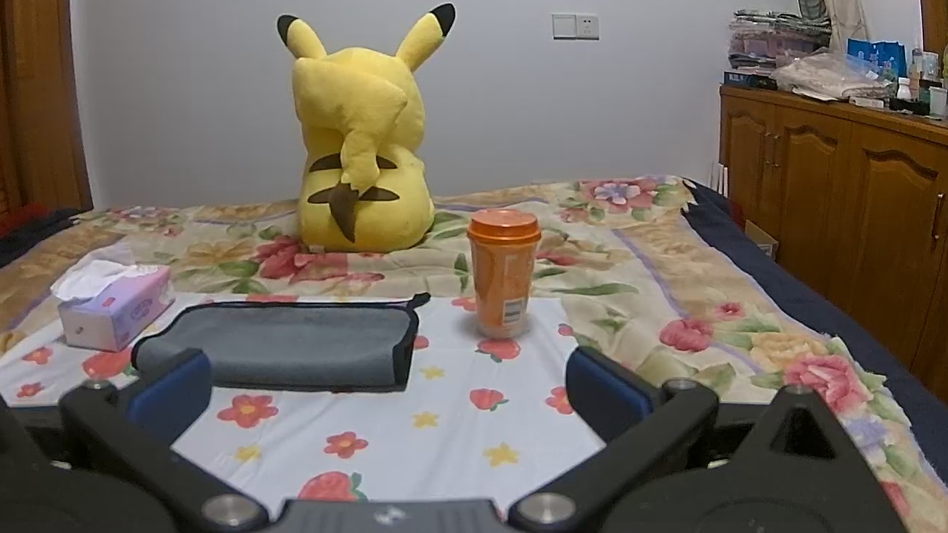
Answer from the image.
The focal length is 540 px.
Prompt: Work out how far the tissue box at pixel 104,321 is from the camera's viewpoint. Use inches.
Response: About 22.2 in.

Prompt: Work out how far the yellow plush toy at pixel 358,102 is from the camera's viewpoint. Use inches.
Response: About 33.5 in.

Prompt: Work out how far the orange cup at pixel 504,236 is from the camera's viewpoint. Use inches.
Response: About 21.8 in.

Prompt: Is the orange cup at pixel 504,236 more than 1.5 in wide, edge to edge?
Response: yes

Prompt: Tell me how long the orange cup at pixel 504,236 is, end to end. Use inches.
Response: I make the orange cup at pixel 504,236 about 5.7 in.

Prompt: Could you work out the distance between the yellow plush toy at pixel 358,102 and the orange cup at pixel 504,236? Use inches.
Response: Roughly 15.9 in.

